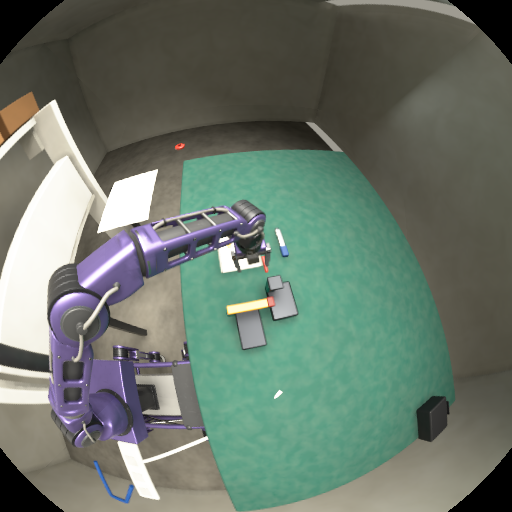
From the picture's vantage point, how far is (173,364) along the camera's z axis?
681mm

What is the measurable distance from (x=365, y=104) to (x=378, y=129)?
1.506 ft

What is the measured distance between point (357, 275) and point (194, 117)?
354.0cm

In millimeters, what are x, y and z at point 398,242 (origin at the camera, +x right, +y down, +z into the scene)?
(814, -77, 891)

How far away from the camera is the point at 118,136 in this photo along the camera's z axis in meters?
2.449

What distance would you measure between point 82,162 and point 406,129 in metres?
3.001

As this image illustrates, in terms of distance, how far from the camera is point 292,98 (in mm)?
2677

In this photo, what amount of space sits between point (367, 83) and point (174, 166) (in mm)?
2935

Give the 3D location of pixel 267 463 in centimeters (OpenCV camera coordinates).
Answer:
(4.2, 75.2, 40.4)

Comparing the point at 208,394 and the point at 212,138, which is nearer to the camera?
the point at 208,394

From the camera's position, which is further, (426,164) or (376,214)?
(426,164)

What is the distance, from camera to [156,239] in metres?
0.235

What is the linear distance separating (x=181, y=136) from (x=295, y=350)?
346.9 centimetres

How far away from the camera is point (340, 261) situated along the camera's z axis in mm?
814

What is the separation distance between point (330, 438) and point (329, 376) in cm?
27.2

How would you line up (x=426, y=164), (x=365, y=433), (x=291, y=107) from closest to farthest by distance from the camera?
(x=365, y=433) → (x=426, y=164) → (x=291, y=107)

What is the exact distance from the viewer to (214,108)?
103.58 inches

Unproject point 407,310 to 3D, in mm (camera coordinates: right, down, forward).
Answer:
(731, 263, 703)

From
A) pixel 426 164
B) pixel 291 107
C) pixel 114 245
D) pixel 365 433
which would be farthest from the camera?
pixel 291 107

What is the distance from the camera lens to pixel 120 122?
2235mm

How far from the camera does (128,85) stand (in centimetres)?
171.9

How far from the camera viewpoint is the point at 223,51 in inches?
67.44

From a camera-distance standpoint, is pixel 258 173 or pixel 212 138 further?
pixel 212 138
